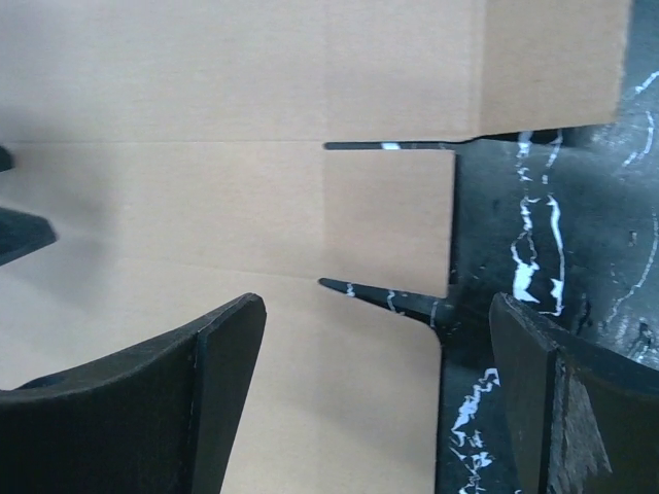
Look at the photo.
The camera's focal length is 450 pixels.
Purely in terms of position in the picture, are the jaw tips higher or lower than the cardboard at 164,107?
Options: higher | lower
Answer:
lower
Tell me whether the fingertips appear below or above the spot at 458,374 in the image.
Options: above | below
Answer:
above
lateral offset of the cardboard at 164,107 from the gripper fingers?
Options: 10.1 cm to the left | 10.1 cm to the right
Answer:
10.1 cm to the left
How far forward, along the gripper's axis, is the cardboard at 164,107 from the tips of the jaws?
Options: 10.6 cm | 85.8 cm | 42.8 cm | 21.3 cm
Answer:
10.6 cm
